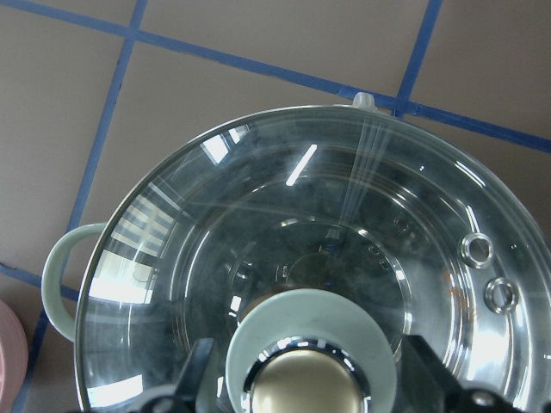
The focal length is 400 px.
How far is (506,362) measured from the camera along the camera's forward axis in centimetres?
19.5

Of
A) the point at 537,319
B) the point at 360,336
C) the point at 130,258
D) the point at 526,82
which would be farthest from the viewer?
the point at 526,82

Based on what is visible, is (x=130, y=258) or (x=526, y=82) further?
(x=526, y=82)

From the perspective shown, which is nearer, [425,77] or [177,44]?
[425,77]

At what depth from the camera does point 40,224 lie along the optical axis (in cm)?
35.6

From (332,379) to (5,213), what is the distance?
35.4 centimetres

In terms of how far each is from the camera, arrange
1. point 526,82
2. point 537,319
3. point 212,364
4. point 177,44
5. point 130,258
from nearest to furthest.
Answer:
point 212,364 < point 537,319 < point 130,258 < point 526,82 < point 177,44

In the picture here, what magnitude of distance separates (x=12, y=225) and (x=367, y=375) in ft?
1.153

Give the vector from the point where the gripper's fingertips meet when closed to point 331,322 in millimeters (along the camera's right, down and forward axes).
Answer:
(9, -14, -6)

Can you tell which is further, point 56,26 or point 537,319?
point 56,26

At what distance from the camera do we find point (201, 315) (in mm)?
258

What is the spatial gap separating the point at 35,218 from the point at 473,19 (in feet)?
1.337

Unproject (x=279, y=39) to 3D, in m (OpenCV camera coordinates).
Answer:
(-0.001, -0.138, 0.332)

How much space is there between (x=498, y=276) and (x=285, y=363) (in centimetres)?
12.4

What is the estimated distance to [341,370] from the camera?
138mm

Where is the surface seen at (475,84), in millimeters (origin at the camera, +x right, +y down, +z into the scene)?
(153, -93, 311)

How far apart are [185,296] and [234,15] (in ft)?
0.776

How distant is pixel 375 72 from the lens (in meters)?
0.321

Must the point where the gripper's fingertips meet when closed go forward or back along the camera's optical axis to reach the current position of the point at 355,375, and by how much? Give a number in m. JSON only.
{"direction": "back", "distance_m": 0.021}

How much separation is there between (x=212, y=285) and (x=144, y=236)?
6.2cm

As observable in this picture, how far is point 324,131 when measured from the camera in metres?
0.207

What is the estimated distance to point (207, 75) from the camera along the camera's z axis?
1.113 feet

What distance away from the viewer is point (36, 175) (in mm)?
358

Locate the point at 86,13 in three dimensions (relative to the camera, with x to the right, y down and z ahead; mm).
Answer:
(-174, -171, 356)

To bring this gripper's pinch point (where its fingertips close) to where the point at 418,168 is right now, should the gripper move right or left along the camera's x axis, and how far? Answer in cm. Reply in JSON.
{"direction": "right", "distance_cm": 6.0}

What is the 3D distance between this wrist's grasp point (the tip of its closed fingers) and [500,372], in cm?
10.8

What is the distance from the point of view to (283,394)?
138mm
